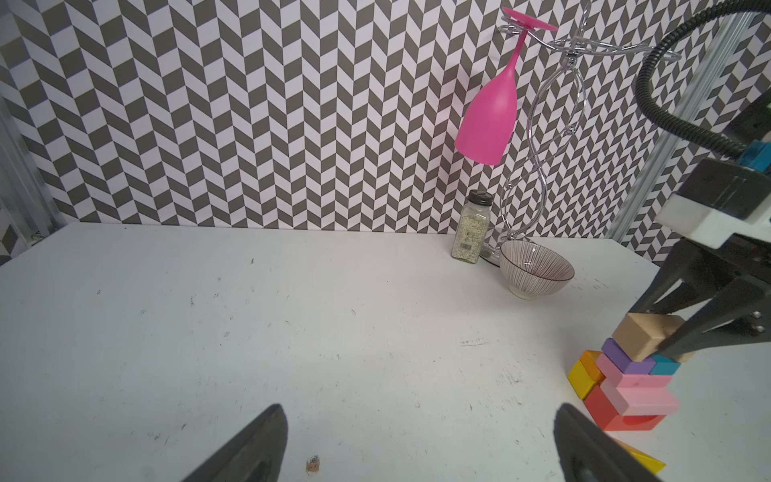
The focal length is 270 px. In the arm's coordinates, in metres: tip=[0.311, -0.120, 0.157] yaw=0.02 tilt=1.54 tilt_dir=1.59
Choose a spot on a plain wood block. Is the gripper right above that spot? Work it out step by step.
Plain wood block: pixel (643, 340)
Where the gripper would land: below the picture
Error right in the picture ≈ 0.212 m
Error up in the picture ≈ 0.121 m
Picture right, in the arm's axes = (cos(yaw), sin(yaw)) = (cos(0.02), sin(0.02)) = (1.000, 0.020)
Picture up, in the arm's axes = (-sin(yaw), cos(yaw)) = (-0.020, 1.000)
Move = error right × picture right + error up × picture up = 0.212 × (1.000, 0.020) + 0.121 × (-0.020, 1.000) = (0.210, 0.125) m
New position = tip + move = (0.311, -0.120) + (0.210, 0.125) = (0.521, 0.005) m
Length of the move = √(0.210² + 0.125²) = 0.244 m
Lined up (within 0.02 m)? 0.244 ≥ 0.02, so no
